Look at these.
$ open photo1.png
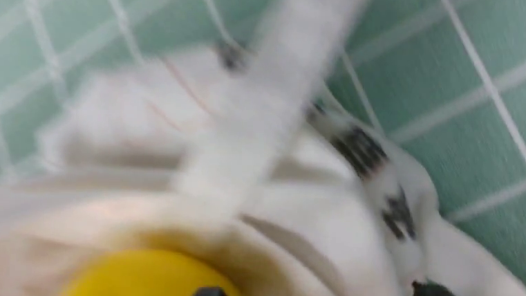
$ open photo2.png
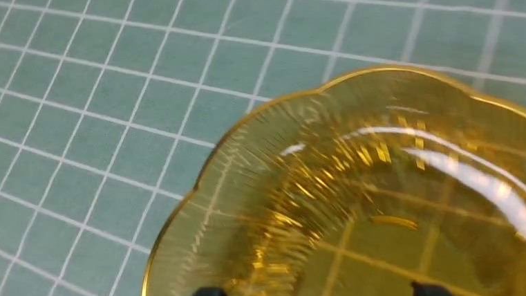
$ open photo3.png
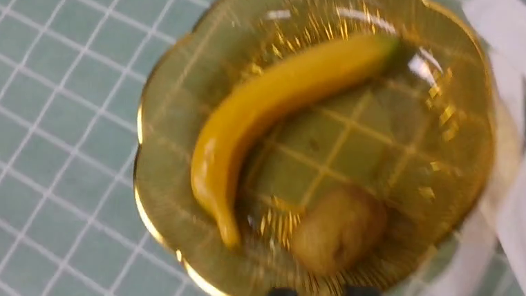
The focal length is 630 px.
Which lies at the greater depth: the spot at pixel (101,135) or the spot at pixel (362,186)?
The spot at pixel (101,135)
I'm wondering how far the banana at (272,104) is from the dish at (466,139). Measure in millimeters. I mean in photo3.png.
Roughly 125 mm
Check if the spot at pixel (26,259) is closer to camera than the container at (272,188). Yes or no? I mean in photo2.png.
No
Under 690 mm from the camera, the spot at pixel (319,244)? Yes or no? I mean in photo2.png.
Yes
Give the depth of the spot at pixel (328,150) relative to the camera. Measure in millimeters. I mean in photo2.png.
Roughly 341 mm
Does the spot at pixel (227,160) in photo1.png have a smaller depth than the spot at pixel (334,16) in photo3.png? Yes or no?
Yes
